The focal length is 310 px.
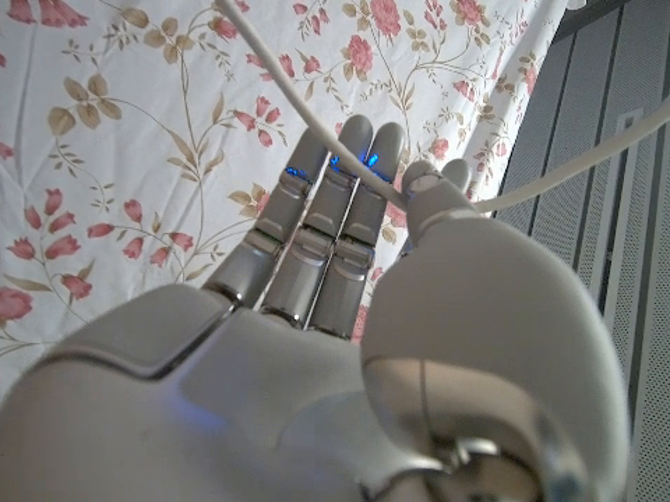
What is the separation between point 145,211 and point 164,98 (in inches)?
4.76

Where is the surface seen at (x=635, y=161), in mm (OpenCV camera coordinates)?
(1138, -314, 1157)

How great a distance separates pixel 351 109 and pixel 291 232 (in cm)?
41.2

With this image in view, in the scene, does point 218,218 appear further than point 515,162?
No

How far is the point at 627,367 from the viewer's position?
90.5 cm

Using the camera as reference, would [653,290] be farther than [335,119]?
Yes

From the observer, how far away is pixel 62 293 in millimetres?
316

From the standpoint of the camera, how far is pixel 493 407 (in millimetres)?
47

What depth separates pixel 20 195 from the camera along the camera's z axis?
0.303m

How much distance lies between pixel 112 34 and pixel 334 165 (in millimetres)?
365

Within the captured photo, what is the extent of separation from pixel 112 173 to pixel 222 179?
111mm

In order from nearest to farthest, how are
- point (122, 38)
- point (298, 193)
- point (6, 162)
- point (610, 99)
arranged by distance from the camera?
point (298, 193) < point (6, 162) < point (122, 38) < point (610, 99)

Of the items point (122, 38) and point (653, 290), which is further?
point (653, 290)

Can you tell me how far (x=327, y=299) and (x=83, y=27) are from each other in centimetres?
40.5

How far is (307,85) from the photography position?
0.447 metres

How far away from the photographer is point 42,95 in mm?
313

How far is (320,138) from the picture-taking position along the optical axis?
0.128m

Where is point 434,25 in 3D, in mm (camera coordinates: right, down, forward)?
(179, -372, 563)

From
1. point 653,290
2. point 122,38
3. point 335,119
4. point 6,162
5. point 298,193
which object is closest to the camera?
point 298,193

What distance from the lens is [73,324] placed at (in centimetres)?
31.9

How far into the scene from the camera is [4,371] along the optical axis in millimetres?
294

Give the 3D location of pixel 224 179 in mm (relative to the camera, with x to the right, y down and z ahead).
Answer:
(-137, -82, 391)

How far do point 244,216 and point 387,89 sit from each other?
305mm
